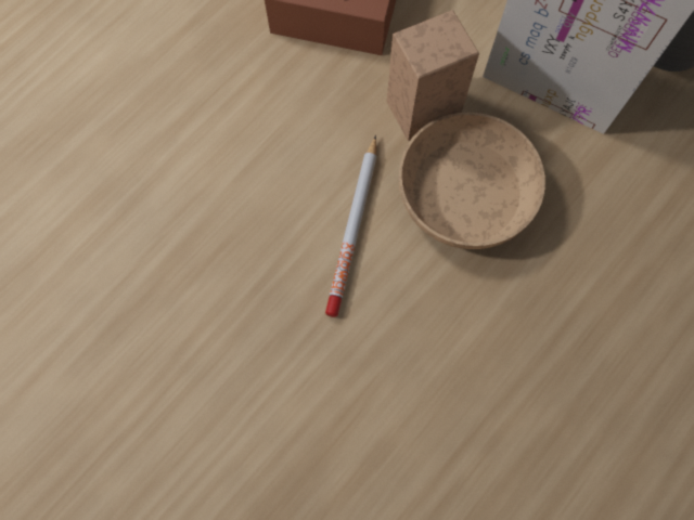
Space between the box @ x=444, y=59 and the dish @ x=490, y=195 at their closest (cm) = 0.4
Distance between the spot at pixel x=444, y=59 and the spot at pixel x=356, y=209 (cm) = 9.9
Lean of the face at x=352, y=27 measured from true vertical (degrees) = 0
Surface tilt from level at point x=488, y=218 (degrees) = 0
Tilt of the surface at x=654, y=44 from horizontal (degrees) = 90
